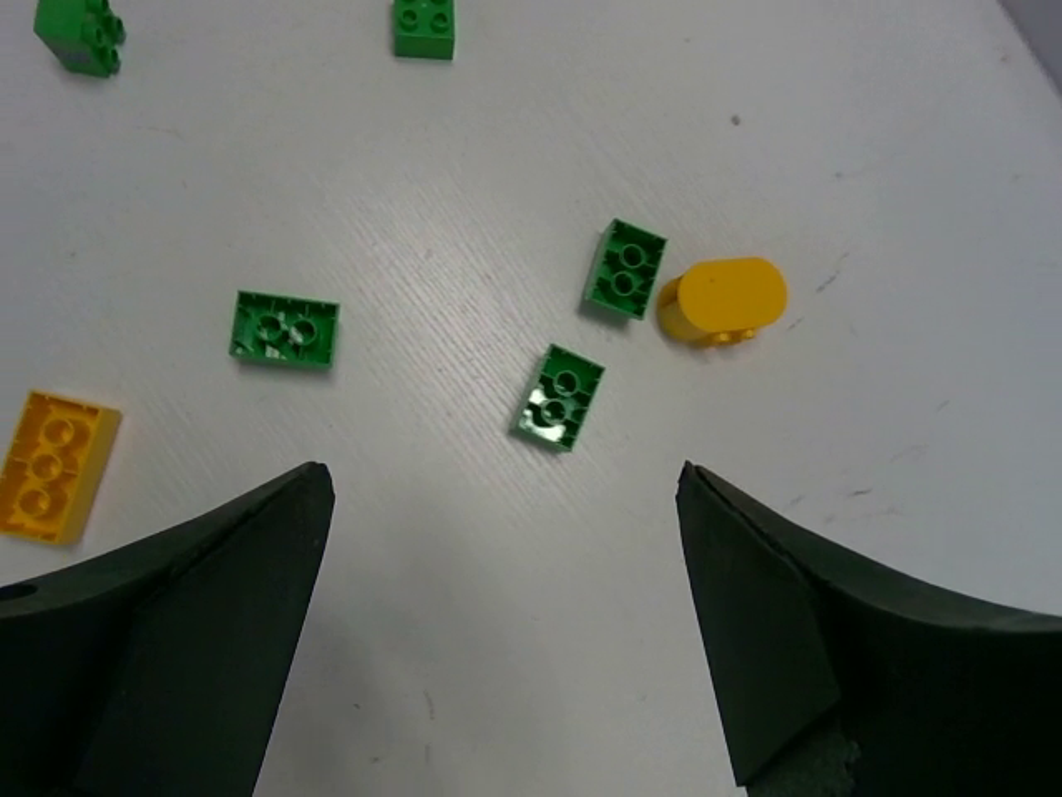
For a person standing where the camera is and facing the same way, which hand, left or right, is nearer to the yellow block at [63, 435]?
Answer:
left
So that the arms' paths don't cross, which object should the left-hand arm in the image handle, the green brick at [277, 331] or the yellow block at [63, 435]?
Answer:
the yellow block
